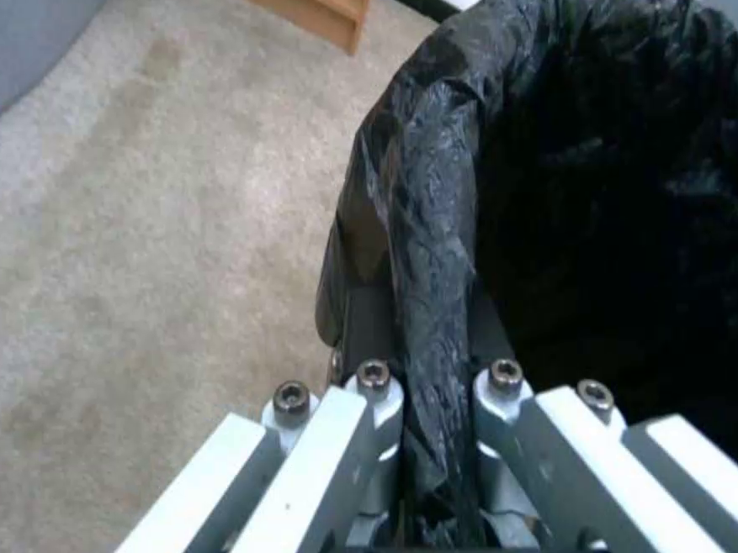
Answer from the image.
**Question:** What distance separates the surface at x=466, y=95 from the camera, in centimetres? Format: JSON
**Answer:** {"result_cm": 11.1}

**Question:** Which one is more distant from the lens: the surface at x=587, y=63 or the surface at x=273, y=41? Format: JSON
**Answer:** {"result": "surface at x=273, y=41"}

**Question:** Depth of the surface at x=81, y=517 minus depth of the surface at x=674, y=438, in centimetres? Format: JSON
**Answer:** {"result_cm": 26.9}

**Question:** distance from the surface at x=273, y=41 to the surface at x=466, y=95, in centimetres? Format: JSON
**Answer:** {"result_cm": 74.7}

